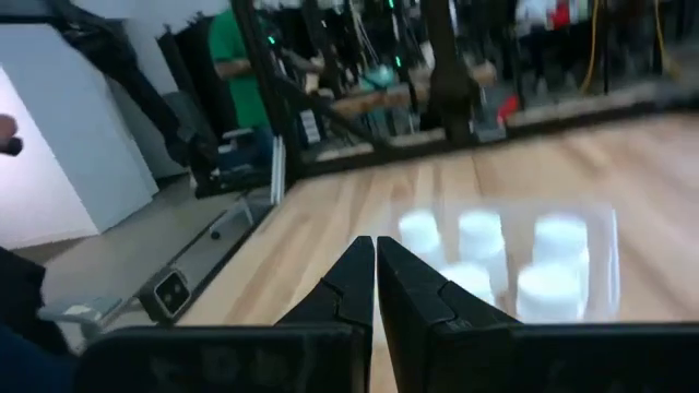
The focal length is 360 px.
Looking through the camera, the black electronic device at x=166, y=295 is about 42.6 centimetres away.
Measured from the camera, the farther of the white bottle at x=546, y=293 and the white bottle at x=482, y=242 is the white bottle at x=482, y=242.
